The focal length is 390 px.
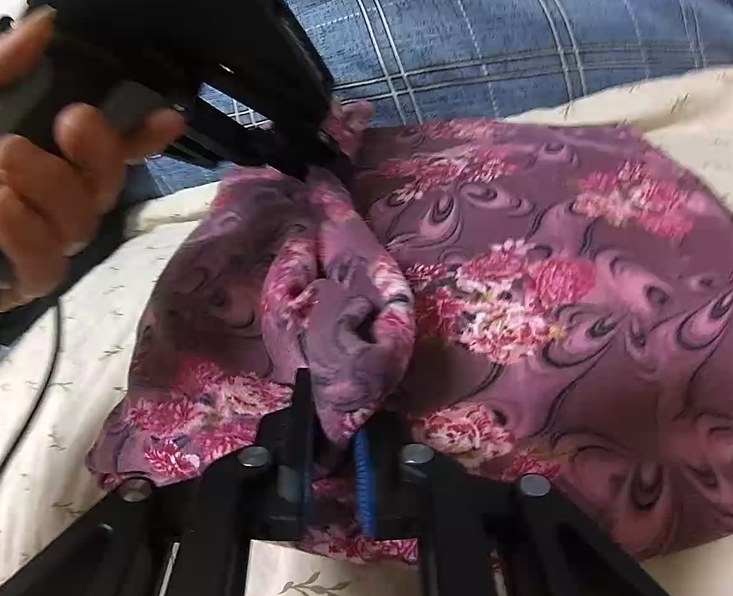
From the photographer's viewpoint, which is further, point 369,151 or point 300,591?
point 369,151

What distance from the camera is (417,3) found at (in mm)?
261

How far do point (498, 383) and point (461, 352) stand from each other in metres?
0.017

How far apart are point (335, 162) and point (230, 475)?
164 millimetres

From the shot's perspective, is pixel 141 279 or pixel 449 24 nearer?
pixel 449 24

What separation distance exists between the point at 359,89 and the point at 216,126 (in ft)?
0.752

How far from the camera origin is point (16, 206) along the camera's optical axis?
65mm

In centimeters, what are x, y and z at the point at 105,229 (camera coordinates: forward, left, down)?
(38.0, 30.8, -8.0)

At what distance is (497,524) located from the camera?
69 millimetres

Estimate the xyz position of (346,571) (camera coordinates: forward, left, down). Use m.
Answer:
(0.104, 0.004, 0.089)

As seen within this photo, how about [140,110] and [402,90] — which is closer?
[140,110]

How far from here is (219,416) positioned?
0.122m

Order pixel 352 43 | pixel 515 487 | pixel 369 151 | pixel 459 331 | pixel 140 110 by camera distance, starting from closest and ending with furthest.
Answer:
pixel 515 487
pixel 140 110
pixel 459 331
pixel 369 151
pixel 352 43

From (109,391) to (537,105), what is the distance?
0.394 metres

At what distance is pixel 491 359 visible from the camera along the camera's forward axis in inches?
5.01

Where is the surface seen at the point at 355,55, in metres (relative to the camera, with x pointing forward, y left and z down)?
(0.298, 0.005, -0.215)

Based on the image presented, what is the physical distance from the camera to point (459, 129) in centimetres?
24.5

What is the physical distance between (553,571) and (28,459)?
0.302 meters

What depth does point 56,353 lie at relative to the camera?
0.261 metres

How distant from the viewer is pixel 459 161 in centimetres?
21.2

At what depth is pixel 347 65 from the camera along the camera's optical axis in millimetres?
304

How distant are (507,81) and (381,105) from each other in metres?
0.115

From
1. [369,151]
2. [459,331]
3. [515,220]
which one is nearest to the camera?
[459,331]
